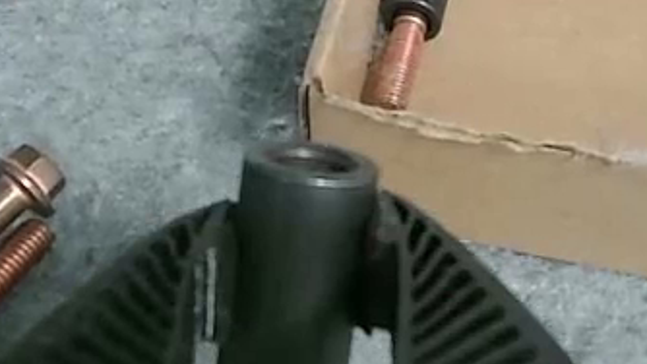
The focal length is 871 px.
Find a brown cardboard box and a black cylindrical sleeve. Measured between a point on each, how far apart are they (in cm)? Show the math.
Brown cardboard box: at (611, 200), depth ≈ 18.5 cm
Black cylindrical sleeve: at (291, 316), depth ≈ 10.9 cm
Offset across the image ≈ 6.3 cm
Depth offset = 18.5 - 10.9 = 7.6 cm
Straight-line distance = sqrt(offset across the image^2 + depth offset^2) = sqrt(6.3^2 + 7.6^2) = 9.9 cm
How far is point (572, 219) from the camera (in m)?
0.195
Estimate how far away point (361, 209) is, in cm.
10.9
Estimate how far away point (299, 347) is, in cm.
11.0
